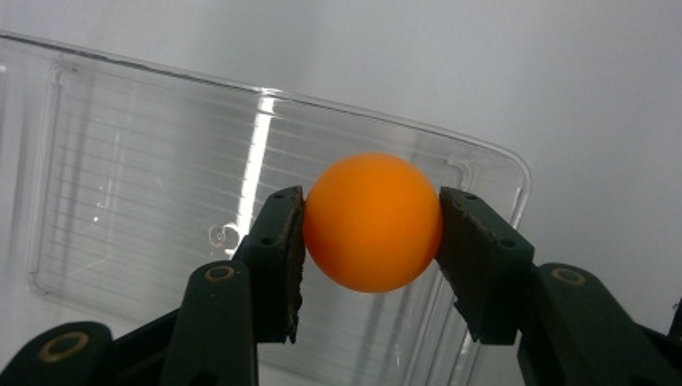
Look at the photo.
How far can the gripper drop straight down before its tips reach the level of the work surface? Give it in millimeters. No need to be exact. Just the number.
85

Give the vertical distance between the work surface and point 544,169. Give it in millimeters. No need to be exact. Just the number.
0

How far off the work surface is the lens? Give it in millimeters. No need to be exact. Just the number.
197

